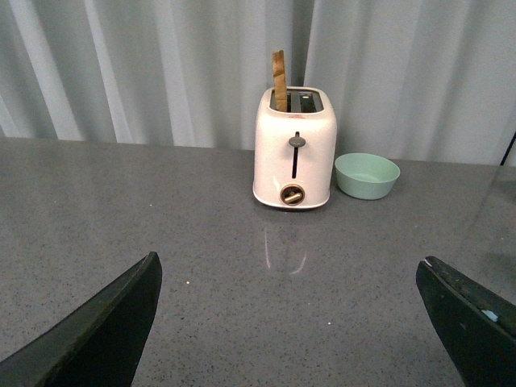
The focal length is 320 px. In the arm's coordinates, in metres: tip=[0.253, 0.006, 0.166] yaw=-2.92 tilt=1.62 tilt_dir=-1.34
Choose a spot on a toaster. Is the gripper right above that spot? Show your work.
Toaster: at (294, 147)
Where the gripper would land: below the image
Error right in the image ≈ 0.048 m
Error up in the image ≈ 0.382 m
Image right, in the arm's axes = (cos(yaw), sin(yaw)) = (cos(-2.92), sin(-2.92)) = (-0.976, -0.220)
Image up, in the arm's axes = (-sin(yaw), cos(yaw)) = (0.220, -0.976)
Move = error right × image right + error up × image up = 0.048 × (-0.976, -0.220) + 0.382 × (0.220, -0.976) = (0.037, -0.383) m
Goal = tip + move = (0.253, 0.006) + (0.037, -0.383) = (0.290, -0.377) m
Distance to move = √(0.037² + (-0.383)²) = 0.385 m
Lined up (within 0.02 m)? 0.385 ≥ 0.02, so no
